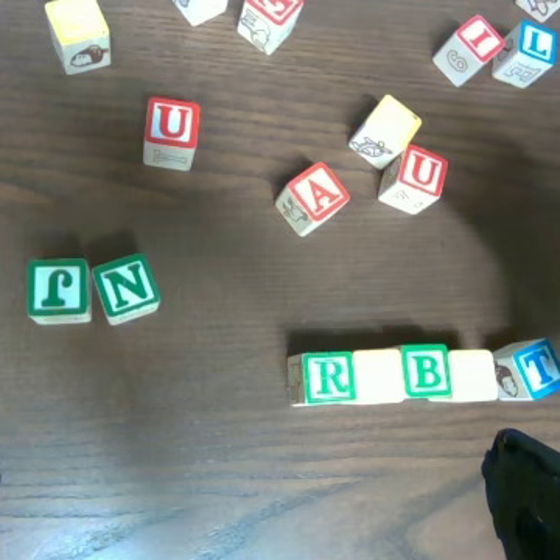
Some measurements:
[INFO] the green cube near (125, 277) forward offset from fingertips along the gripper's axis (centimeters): 17.2
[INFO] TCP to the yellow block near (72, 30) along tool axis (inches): 10.1
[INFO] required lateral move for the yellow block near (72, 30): left
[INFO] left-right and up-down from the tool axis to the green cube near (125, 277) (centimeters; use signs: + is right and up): [-5.9, -4.5]
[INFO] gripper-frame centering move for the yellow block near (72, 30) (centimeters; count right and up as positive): [-9.6, 7.4]
